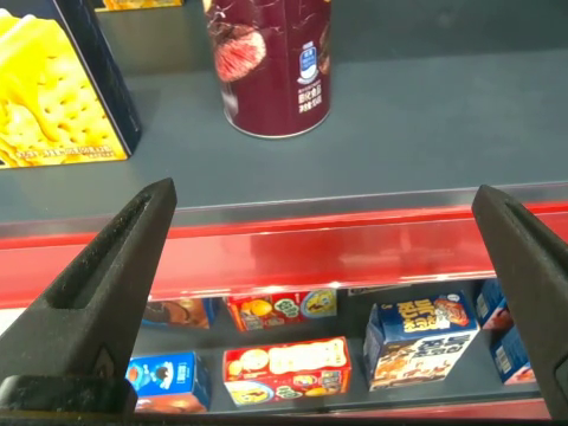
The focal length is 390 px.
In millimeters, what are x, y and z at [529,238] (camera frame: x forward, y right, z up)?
(95, 62, -6)

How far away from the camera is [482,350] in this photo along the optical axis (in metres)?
0.536

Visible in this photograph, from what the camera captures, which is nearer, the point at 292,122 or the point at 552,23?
the point at 292,122

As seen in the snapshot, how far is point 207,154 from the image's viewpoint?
22.8 centimetres

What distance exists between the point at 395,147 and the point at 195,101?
0.135m

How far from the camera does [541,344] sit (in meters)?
0.087

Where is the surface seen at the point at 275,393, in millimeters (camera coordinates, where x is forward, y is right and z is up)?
(487, -11, -229)

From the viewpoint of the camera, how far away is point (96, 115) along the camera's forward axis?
0.689 feet

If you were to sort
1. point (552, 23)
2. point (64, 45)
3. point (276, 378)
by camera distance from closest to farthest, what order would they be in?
point (64, 45)
point (552, 23)
point (276, 378)

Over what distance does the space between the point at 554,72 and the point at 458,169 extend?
0.123 m

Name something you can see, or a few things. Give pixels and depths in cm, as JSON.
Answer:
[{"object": "maroon can", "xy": [269, 65], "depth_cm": 20.0}]

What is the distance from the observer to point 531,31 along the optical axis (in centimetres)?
28.9

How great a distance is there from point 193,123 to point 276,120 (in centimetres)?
5.8

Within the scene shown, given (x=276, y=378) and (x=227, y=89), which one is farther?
(x=276, y=378)

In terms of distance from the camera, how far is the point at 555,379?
0.269 ft

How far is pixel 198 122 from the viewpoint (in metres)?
0.248

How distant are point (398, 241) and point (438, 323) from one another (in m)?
0.256

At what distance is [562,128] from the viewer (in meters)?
0.222
